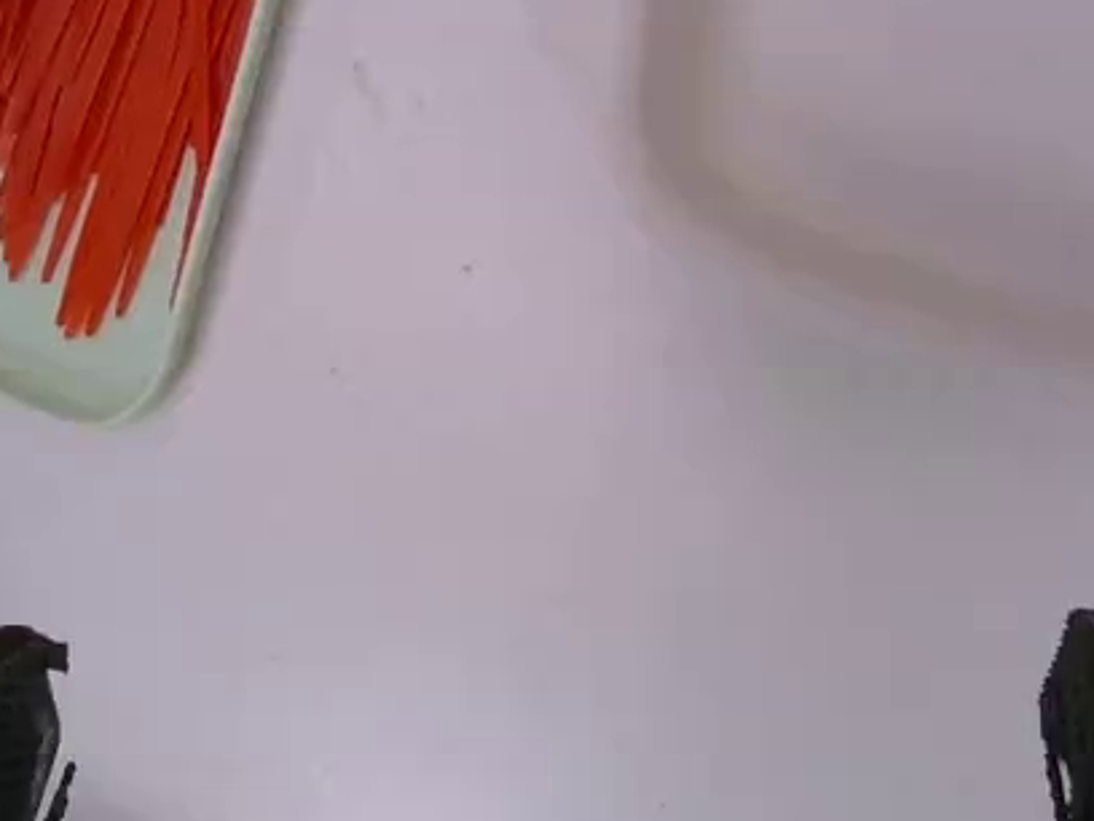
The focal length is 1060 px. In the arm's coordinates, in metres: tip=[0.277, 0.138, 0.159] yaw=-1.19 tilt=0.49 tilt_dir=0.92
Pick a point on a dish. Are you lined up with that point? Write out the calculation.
Dish: pixel (1030, 68)
Going straight down, the gripper lands at: (754, 400)
Offset right in the image ≈ 0.068 m
Offset up in the image ≈ 0.083 m
Image right, in the arm's axes = (cos(yaw), sin(yaw)) = (cos(-1.19), sin(-1.19)) = (0.372, -0.928)
Image up, in the arm's axes = (-sin(yaw), cos(yaw)) = (0.928, 0.372)
Move = offset right × image right + offset up × image up = 0.068 × (0.372, -0.928) + 0.083 × (0.928, 0.372) = (0.102, -0.032) m
Goal = tip + move = (0.277, 0.138) + (0.102, -0.032) = (0.379, 0.106) m
Distance to move = √(0.102² + (-0.032)²) = 0.107 m
Lined up (within 0.02 m)? 0.107 ≥ 0.02, so no
